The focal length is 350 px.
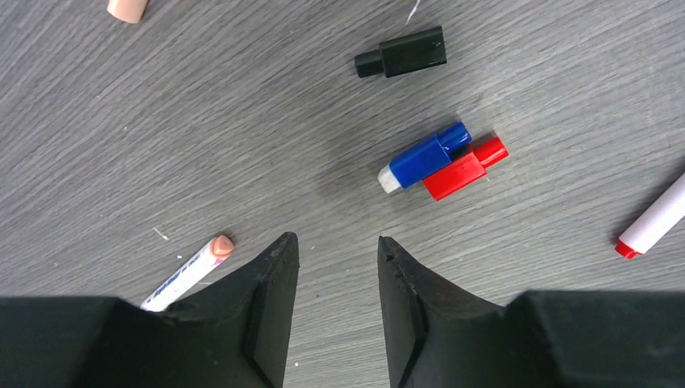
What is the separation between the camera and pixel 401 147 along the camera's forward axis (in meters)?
0.152

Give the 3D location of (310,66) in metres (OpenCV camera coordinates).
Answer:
(-0.013, -0.054, 0.146)

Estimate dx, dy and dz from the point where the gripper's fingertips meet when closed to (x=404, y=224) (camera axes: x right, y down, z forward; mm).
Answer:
(32, -4, 18)

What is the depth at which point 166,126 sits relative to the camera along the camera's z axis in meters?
0.174

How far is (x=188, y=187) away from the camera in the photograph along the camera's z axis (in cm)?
18.7

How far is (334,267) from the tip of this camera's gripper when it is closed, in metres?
0.044

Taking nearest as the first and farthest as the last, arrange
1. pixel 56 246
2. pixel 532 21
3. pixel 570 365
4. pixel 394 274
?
pixel 570 365 < pixel 394 274 < pixel 532 21 < pixel 56 246

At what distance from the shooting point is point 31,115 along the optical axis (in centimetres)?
19.0

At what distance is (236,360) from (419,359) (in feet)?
0.115

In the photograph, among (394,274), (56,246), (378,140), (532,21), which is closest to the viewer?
(394,274)

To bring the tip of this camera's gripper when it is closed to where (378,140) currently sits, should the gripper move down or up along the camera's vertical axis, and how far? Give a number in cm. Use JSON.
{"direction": "up", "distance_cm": 4.2}

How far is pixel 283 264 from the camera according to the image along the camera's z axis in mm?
110

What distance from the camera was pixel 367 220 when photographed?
17.1 cm

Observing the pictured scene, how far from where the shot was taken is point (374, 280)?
186mm

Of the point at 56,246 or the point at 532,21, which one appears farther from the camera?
the point at 56,246

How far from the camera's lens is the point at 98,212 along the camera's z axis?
0.691 feet

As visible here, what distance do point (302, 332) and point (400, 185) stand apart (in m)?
0.122

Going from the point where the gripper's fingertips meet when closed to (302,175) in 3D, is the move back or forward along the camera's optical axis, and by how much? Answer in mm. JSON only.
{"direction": "forward", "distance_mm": 19}

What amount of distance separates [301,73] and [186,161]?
0.259 ft

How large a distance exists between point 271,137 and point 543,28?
11.7cm

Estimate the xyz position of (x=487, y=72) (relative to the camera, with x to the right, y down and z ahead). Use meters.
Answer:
(0.055, -0.047, 0.132)

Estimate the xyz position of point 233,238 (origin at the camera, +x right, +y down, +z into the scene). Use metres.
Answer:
(-0.061, 0.024, 0.196)

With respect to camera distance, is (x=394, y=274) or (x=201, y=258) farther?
(x=201, y=258)

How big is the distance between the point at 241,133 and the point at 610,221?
0.167 metres

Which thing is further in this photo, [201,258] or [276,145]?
[201,258]

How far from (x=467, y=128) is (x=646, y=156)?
2.65 inches

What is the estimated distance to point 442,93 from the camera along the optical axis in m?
0.139
